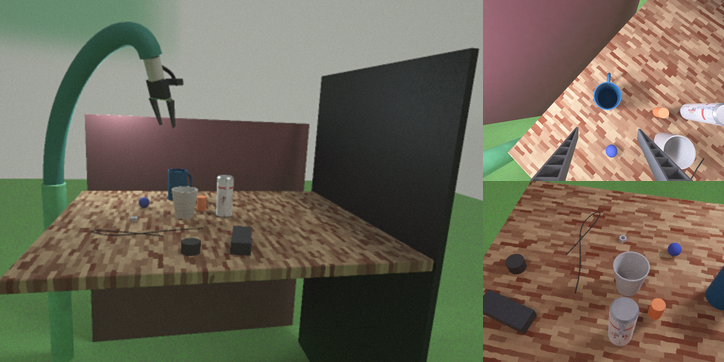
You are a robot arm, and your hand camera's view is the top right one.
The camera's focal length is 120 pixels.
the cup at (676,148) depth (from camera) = 361 mm
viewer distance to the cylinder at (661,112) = 359 mm
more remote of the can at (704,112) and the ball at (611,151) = the ball
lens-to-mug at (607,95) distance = 416 mm
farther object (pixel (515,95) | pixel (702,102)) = pixel (515,95)
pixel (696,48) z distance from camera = 427 mm
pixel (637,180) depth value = 383 mm
